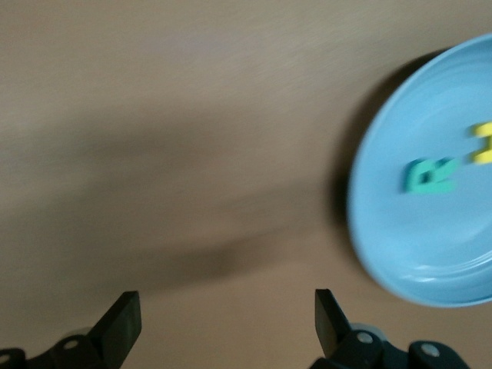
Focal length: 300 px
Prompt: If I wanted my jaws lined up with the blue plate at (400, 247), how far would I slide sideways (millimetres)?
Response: Around 133 millimetres right.

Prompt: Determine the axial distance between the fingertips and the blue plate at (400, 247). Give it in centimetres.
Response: 7.1 centimetres forward.

